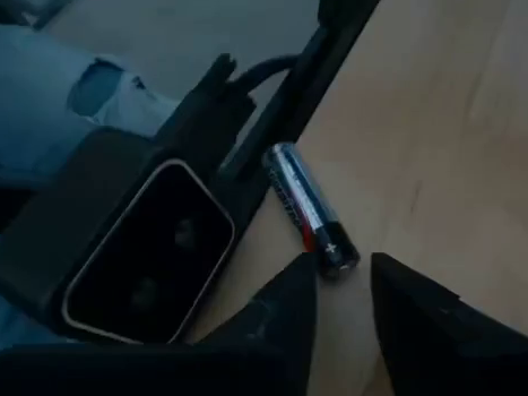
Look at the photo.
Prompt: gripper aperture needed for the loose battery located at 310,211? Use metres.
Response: About 0.012 m across.

